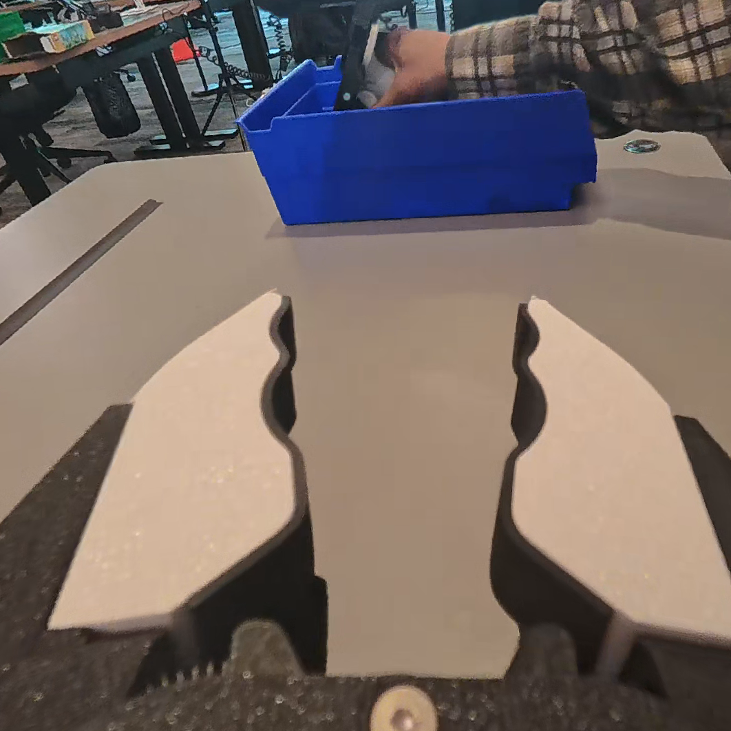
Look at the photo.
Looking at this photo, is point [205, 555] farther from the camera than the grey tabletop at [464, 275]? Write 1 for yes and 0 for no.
0
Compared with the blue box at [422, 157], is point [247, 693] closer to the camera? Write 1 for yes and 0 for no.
1
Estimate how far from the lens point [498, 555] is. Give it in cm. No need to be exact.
It's 8 centimeters away.
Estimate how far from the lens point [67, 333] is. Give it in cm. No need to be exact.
It's 45 centimeters away.
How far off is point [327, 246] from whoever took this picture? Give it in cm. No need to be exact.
Estimated at 49 centimeters.
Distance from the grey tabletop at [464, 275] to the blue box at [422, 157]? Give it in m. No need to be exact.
0.11 meters or so.
